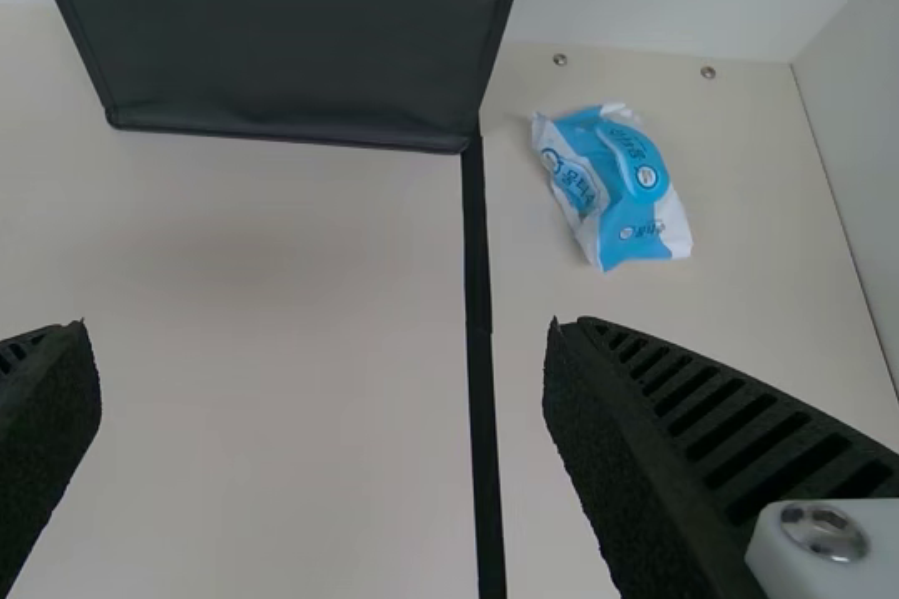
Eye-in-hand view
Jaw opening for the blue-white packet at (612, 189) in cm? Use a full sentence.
The span of the blue-white packet at (612, 189) from edge to edge is 8.1 centimeters.

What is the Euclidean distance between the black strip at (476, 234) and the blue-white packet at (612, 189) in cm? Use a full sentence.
Between the black strip at (476, 234) and the blue-white packet at (612, 189), the distance is 10.4 centimeters.

